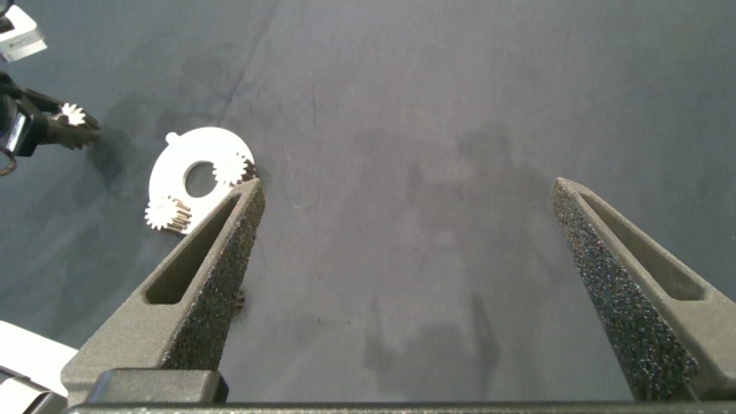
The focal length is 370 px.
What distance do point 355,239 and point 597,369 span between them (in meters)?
0.269

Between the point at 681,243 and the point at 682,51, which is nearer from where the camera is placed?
the point at 681,243

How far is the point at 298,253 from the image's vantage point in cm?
42.5

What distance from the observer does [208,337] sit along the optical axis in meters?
0.084

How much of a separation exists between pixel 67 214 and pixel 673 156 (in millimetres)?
727

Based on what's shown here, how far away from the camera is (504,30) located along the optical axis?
1.509ft

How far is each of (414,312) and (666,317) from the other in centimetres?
32.9

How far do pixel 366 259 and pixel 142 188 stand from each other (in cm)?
30.9

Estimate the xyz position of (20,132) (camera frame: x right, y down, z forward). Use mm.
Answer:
(-358, -76, 376)

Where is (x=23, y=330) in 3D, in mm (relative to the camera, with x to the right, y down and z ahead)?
(-423, 149, 450)

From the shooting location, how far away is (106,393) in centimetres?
5.9

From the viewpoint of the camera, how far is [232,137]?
18.23 inches

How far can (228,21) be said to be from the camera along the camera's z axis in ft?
1.734

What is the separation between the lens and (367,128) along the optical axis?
0.452 m

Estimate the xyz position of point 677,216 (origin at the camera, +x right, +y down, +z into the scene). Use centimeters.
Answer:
(30.9, 0.9, 37.6)

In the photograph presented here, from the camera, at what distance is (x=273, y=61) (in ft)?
1.634

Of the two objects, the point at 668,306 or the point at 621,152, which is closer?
the point at 668,306

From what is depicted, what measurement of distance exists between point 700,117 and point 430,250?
0.323m

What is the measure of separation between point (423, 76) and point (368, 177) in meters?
0.145

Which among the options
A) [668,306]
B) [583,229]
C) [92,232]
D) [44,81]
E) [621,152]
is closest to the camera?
[668,306]

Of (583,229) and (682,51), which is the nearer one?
(583,229)

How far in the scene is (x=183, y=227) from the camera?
0.434 metres

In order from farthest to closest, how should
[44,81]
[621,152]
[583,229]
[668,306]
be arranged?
[44,81]
[621,152]
[583,229]
[668,306]
